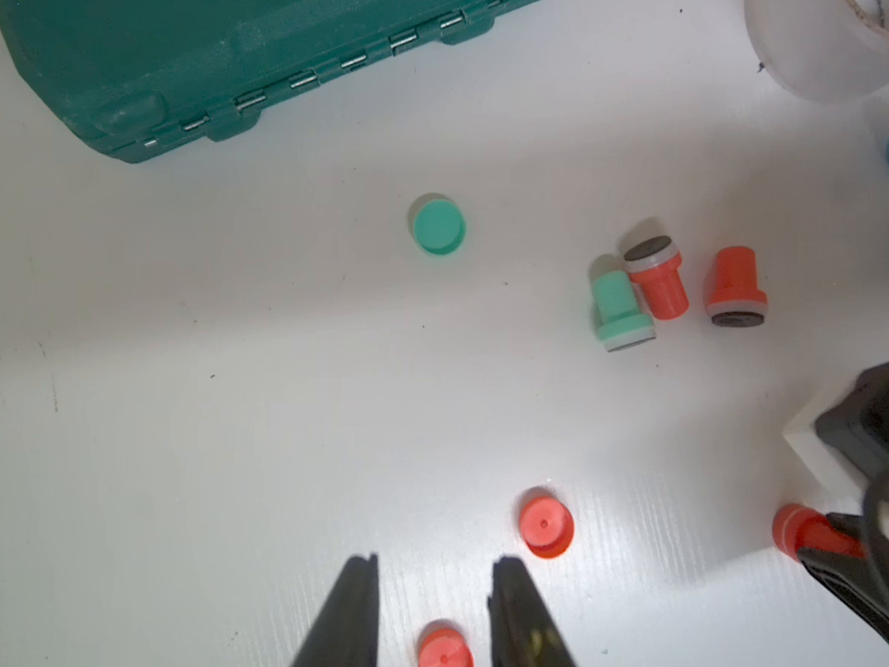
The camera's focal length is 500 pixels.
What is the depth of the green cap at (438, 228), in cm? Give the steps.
Physical size ≈ 2.6 cm
Edge pixels: (420, 246), (459, 208)
Size in pixels = √((459 - 420)² + (246 - 208)²) = 54 px
Distance = focal length · physical size / size in pixels = 500 · 2.6 / 54 = 24.1 cm
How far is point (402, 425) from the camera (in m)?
0.245
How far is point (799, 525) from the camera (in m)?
0.257
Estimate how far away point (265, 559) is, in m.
0.234
